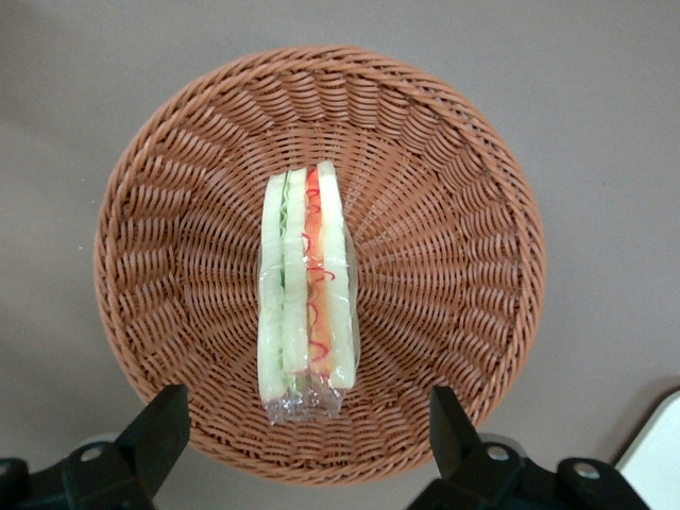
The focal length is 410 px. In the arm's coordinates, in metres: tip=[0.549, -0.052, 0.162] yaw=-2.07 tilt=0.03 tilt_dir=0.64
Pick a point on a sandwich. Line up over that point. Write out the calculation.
Sandwich: at (307, 287)
Going straight down, the gripper lands at: (319, 354)
Error right in the picture: about -0.008 m
Error up in the picture: about 0.029 m
Picture right, in the arm's axes = (cos(yaw), sin(yaw)) = (cos(-2.07), sin(-2.07)) = (-0.479, -0.878)
Picture up, in the arm's axes = (-sin(yaw), cos(yaw)) = (0.878, -0.479)
Move = error right * picture right + error up * picture up = -0.008 * (-0.479, -0.878) + 0.029 * (0.878, -0.479) = (0.029, -0.007) m
Goal = tip + move = (0.549, -0.052) + (0.029, -0.007) = (0.578, -0.059) m
Distance to move = sqrt(0.029^2 + (-0.007)^2) = 0.030 m
Already lined up (within 0.02 m)? 0.030 >= 0.02, so no
